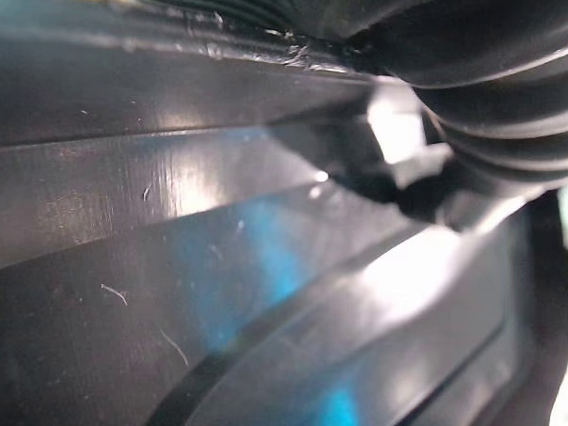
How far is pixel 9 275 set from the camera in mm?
69

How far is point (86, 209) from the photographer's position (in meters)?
0.079

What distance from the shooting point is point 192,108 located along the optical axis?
7.8 cm

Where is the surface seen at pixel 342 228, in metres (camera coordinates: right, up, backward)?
(0.025, -0.007, -0.118)

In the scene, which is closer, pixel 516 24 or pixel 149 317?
pixel 516 24

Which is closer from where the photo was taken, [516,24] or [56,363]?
[516,24]

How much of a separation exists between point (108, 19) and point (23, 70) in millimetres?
17

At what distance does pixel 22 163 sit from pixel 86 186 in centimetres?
1.3

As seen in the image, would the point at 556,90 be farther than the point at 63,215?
No

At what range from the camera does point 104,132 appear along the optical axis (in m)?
0.076

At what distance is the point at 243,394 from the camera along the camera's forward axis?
0.094 metres

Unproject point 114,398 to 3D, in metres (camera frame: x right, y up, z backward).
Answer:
(-0.048, -0.053, -0.081)

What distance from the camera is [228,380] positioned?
0.091 meters

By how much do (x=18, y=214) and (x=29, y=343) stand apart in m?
0.031

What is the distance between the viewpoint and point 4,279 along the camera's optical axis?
0.067 m

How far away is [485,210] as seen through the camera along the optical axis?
10.4 centimetres

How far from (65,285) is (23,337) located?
0.014 meters

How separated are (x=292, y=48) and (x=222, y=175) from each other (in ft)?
0.140

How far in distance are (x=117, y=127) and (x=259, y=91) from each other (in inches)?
1.49

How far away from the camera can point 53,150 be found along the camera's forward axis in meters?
0.073

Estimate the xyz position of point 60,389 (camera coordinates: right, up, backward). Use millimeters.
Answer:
(-58, -46, -75)
